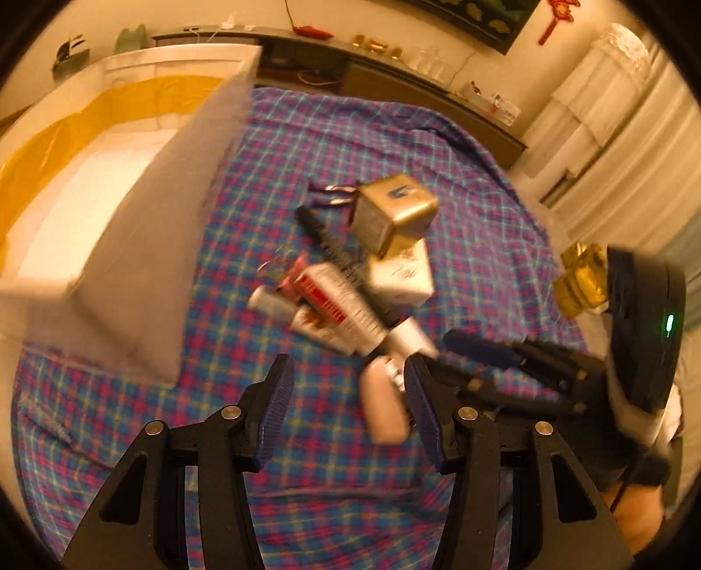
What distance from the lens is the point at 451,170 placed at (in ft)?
1.261

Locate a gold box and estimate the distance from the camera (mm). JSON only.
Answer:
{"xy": [394, 211], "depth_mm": 186}

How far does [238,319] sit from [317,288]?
0.061m

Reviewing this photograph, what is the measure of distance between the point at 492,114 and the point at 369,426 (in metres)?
1.978

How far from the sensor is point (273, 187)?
25.4 cm

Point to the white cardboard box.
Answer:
[131, 272]

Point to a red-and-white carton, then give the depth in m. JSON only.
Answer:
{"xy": [337, 302], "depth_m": 0.179}

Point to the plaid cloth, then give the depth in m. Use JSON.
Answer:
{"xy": [460, 184], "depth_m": 0.375}

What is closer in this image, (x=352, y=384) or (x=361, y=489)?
(x=361, y=489)

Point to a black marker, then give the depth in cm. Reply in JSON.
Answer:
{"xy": [313, 226], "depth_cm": 23.4}

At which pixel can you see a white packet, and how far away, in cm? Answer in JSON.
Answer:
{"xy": [400, 274], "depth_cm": 21.4}

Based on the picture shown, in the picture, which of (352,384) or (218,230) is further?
(218,230)

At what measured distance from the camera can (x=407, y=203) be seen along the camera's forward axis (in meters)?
0.192

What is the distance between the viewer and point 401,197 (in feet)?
0.639

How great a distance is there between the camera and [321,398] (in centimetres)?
17.0

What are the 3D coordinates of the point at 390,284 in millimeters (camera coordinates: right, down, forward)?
(34, -6, 208)

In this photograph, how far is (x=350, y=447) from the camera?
15.8 centimetres

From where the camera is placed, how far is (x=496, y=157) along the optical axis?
4.655 ft

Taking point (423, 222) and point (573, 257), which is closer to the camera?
point (423, 222)

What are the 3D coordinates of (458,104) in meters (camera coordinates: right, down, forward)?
(0.619, -1.040, 1.143)

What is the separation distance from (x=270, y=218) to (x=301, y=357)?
12.9 centimetres

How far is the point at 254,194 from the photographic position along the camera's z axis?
0.241 meters

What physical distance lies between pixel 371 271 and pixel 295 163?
0.170 metres
